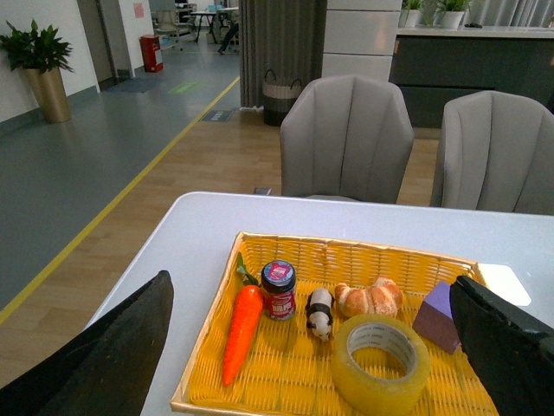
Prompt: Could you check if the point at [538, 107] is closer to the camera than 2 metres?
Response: yes

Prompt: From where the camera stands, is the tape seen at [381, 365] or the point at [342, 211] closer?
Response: tape seen at [381, 365]

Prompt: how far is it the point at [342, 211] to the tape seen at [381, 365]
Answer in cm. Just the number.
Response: 40.3

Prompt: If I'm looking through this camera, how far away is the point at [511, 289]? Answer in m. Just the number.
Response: 0.571

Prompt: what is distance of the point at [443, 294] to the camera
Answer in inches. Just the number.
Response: 18.3

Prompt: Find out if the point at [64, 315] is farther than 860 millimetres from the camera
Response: yes

